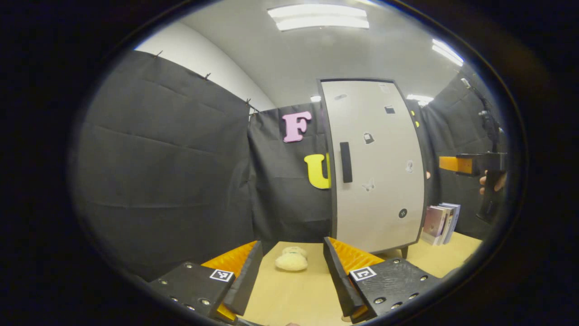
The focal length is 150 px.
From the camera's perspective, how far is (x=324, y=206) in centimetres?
98.4

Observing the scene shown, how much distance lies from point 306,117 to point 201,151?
909mm

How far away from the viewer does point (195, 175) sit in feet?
2.280

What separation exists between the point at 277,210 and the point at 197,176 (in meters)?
0.632

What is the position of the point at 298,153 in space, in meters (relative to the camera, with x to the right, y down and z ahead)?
(0.071, -0.099, 1.150)

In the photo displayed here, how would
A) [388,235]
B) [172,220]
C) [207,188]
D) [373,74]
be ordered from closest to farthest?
[388,235] → [172,220] → [207,188] → [373,74]

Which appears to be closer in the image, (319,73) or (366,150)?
(366,150)

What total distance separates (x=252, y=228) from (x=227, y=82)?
1.872 m

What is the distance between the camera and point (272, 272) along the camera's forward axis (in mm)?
471

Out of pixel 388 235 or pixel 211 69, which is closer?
pixel 388 235

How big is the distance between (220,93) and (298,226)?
1324 millimetres

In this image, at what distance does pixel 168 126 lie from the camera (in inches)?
21.28

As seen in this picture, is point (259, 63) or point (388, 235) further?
point (259, 63)

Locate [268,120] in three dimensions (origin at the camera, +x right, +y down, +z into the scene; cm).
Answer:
(-19.9, -47.4, 130.8)

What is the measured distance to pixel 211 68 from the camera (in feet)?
3.716

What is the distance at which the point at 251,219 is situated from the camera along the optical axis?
104.1cm

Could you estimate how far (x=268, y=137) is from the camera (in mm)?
1245

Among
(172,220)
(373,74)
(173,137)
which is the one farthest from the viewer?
(373,74)

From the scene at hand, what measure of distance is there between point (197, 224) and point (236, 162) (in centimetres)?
59.4

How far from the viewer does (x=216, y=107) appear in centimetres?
90.7

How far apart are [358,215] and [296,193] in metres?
0.664

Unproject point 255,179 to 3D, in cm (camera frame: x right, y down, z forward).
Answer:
(-26.7, 13.4, 112.2)

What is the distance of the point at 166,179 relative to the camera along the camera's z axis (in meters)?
0.516
